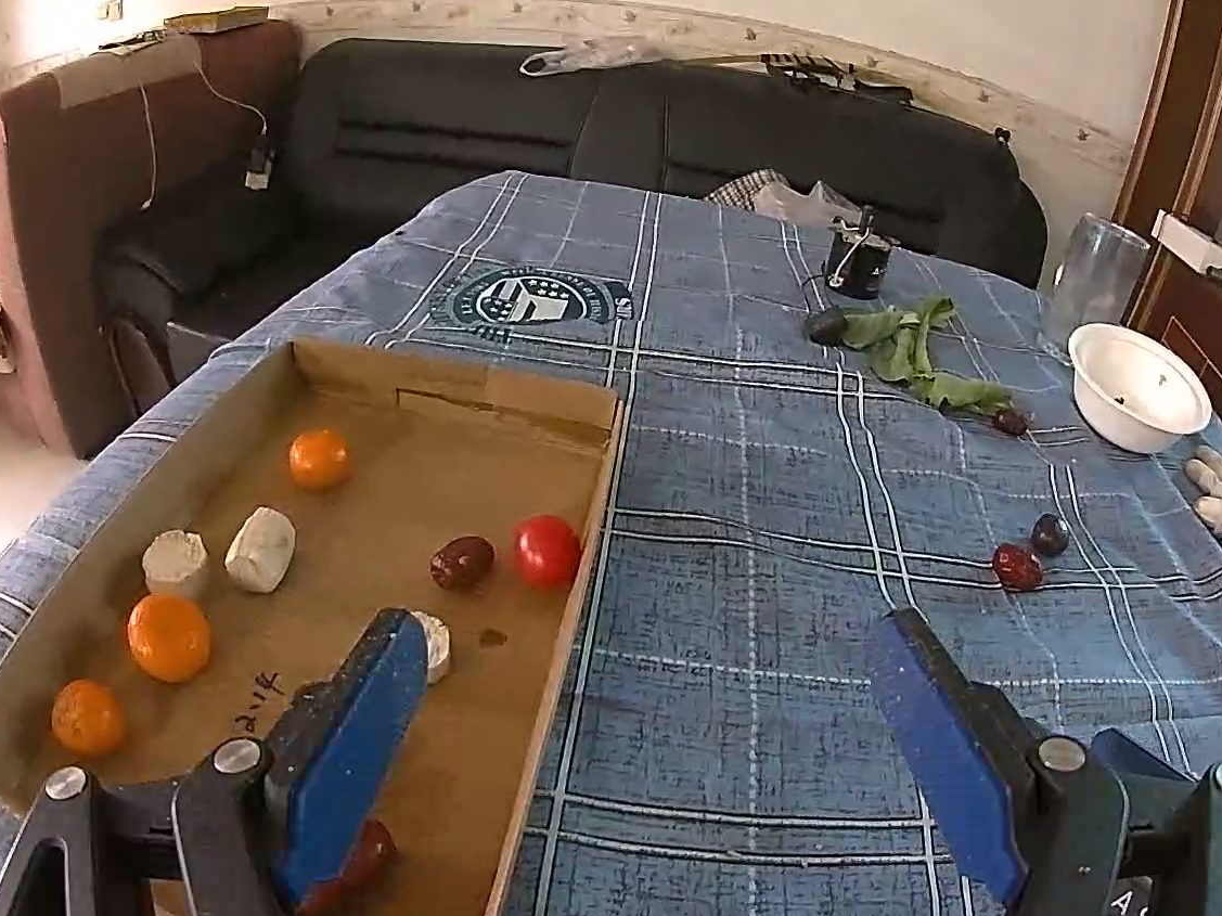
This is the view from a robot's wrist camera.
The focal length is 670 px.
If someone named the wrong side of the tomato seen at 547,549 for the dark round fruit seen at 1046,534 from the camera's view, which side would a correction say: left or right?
Right
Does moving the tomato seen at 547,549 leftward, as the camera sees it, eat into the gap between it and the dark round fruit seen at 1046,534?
No
